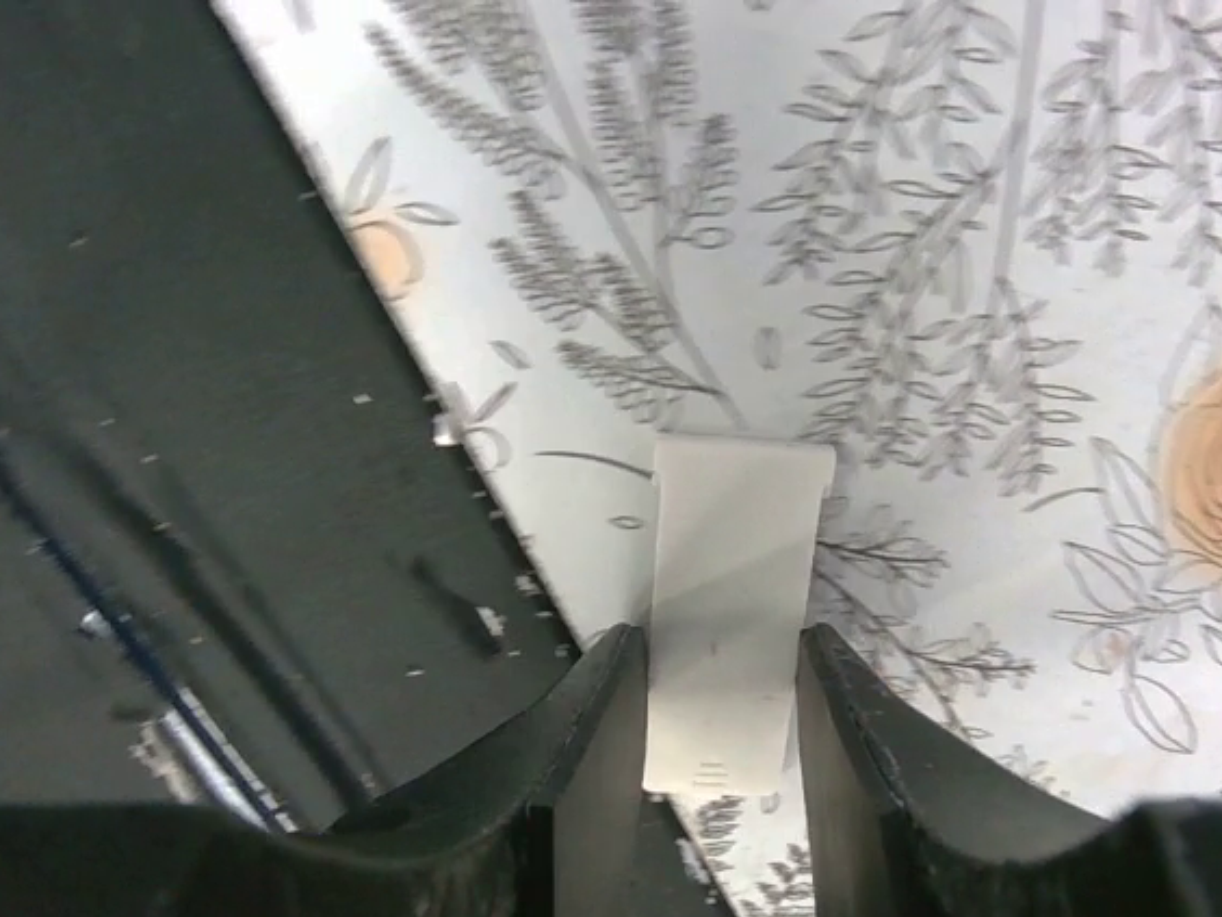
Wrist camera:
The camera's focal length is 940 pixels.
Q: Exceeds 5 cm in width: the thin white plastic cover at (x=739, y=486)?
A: No
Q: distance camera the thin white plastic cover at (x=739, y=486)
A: Approx. 5.5 in
